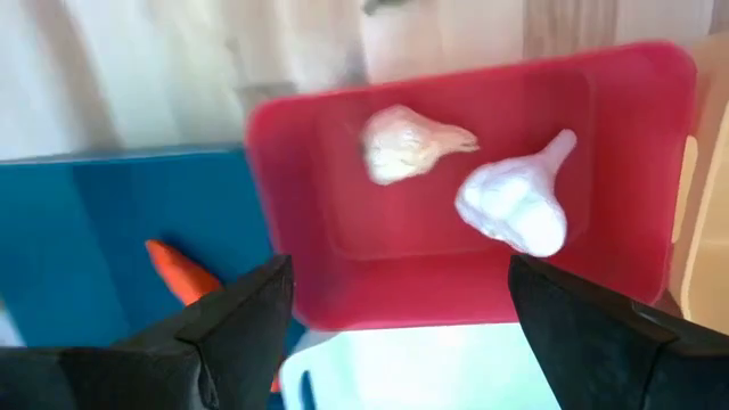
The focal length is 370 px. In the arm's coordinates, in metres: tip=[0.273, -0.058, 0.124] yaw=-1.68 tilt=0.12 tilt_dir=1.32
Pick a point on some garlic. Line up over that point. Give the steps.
Garlic: at (408, 140)
Spot straight below the gripper: (410, 171)
Offset right in the image ≈ -0.002 m
Offset up in the image ≈ 0.026 m
Image right, in the arm's axes = (cos(yaw), sin(yaw)) = (cos(-1.68), sin(-1.68)) = (-0.109, -0.994)
Image up, in the arm's axes = (-sin(yaw), cos(yaw)) = (0.994, -0.109)
Move = offset right · image right + offset up · image up = -0.002 · (-0.109, -0.994) + 0.026 · (0.994, -0.109) = (0.026, -0.001) m
Goal = tip + move = (0.273, -0.058) + (0.026, -0.001) = (0.299, -0.059) m
Length of the move = √(0.026² + (-0.001)²) = 0.026 m
Lined up already (within 0.02 m)? 0.026 ≥ 0.02, so no
